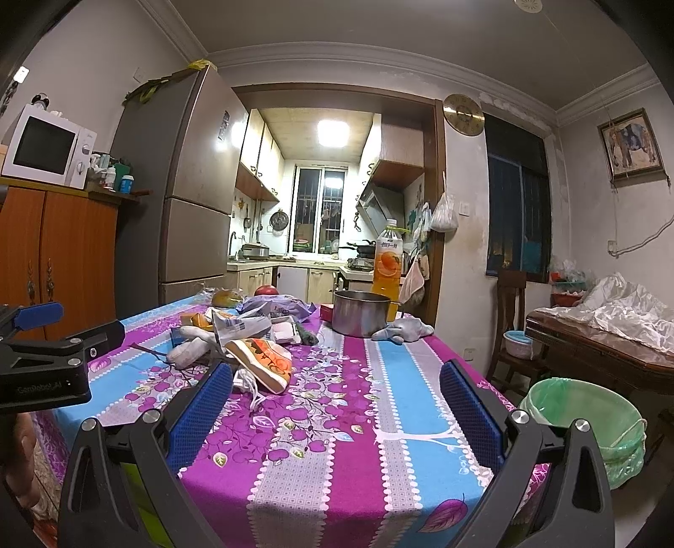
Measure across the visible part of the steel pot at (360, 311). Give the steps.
Actual size: about 13.7 cm
Opposite edges: (332, 310), (387, 318)
Size in the image = sqrt((387 - 332)^2 + (318 - 310)^2) = 56 px
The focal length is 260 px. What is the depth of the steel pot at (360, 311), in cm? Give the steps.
Distance from the camera = focal length * actual size / size in the image = 260 * 13.7 / 56 = 63.6 cm
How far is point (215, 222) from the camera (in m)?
1.249
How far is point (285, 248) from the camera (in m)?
3.777
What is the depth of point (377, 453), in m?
0.219
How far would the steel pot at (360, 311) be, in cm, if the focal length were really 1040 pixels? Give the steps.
Distance from the camera = focal length * actual size / size in the image = 1040 * 13.7 / 56 = 254.4 cm
